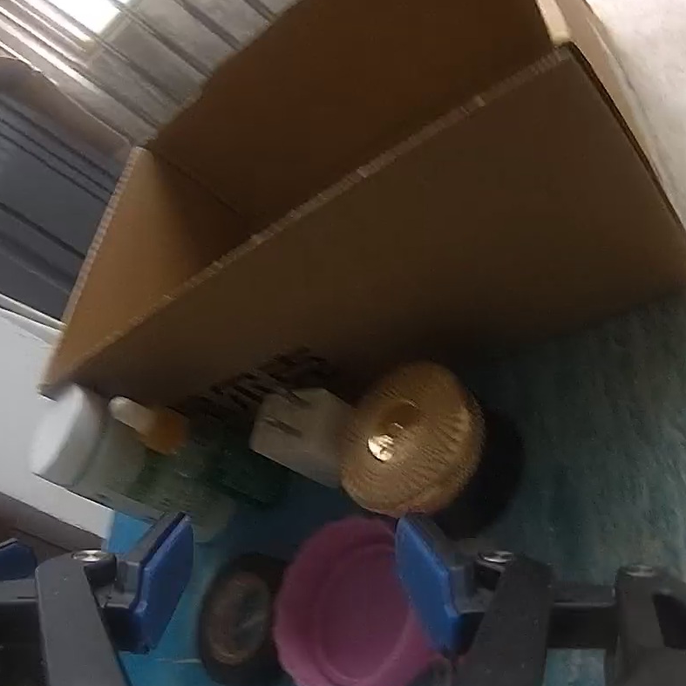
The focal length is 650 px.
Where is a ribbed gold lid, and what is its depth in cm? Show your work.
Position in the image: (410, 452)
Edges: (389, 514), (440, 366)
Size in pixels = √((440 - 389)² + (514 - 366)²) = 157 px
True size ≈ 5.6 cm
Distance = focal length × true size / size in pixels = 650 × 5.6 / 157 = 23.2 cm
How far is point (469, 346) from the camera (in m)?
0.264
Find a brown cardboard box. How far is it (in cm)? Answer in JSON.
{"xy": [415, 169], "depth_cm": 18.7}
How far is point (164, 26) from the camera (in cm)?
179.3
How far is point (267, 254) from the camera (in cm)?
23.0
